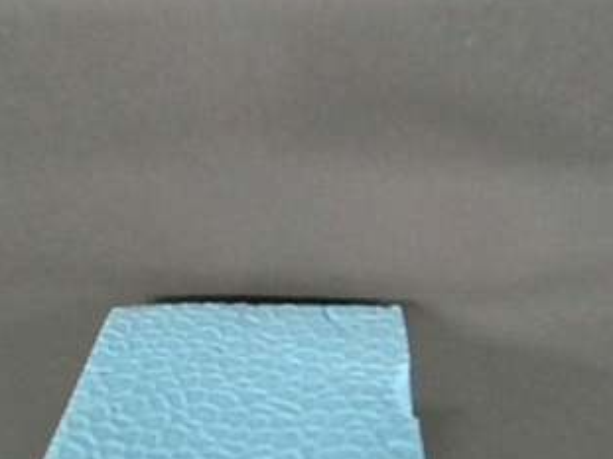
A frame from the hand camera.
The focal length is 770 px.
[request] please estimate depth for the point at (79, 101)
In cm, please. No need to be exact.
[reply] It's 15 cm away.
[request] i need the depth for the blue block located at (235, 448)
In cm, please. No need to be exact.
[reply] 12 cm, roughly.
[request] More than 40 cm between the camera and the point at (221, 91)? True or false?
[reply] false
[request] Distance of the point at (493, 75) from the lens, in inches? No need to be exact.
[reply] 5 in or so.
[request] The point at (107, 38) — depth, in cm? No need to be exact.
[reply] Maybe 14 cm.
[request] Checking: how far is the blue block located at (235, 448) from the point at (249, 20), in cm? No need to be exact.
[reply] Best guess: 7 cm.
